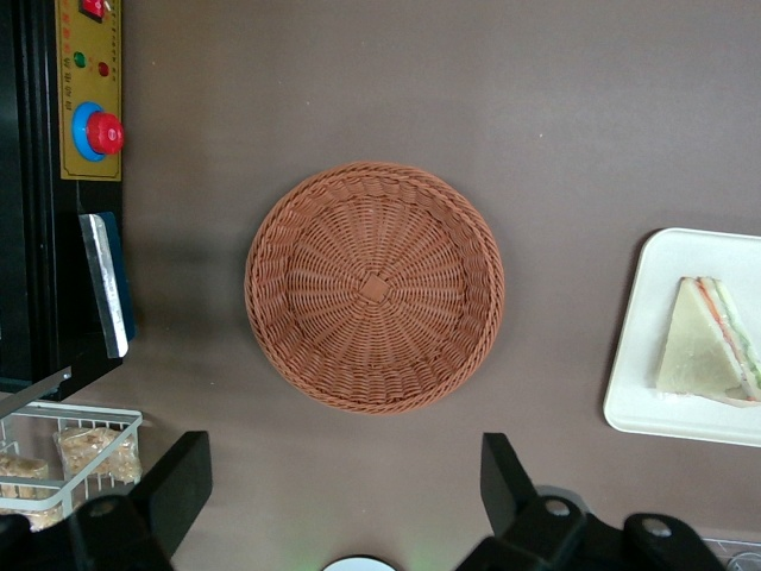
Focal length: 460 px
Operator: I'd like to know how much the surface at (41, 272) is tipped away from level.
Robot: 38 deg
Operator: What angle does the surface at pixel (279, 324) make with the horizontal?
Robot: 56 deg
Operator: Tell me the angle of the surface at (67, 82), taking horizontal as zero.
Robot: 89 deg
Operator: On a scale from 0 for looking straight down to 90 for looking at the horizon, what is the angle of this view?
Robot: 14 deg
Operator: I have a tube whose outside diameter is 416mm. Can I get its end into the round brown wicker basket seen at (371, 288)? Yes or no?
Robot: No
